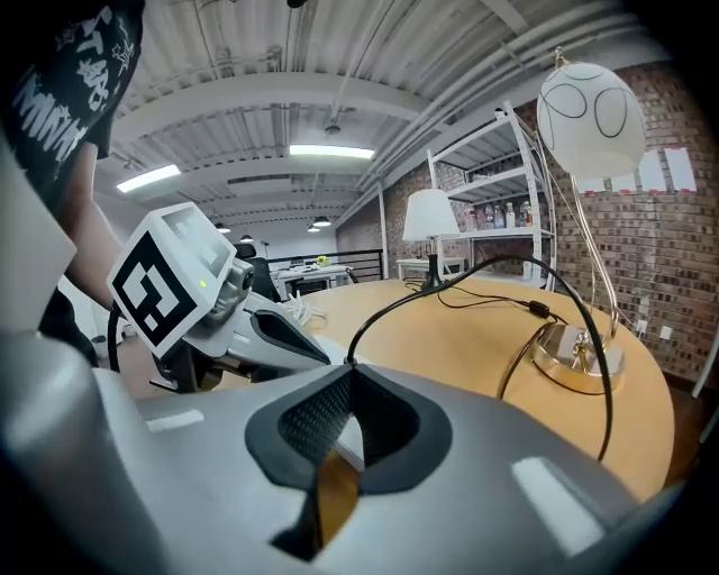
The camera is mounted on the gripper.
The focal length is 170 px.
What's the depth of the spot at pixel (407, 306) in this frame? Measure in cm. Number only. 44.6
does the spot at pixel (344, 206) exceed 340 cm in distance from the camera Yes
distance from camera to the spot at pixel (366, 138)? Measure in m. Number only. 2.183
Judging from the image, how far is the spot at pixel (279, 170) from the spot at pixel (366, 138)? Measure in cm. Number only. 151.6
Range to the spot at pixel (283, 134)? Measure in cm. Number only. 179.3
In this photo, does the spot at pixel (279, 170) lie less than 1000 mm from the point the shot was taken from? No
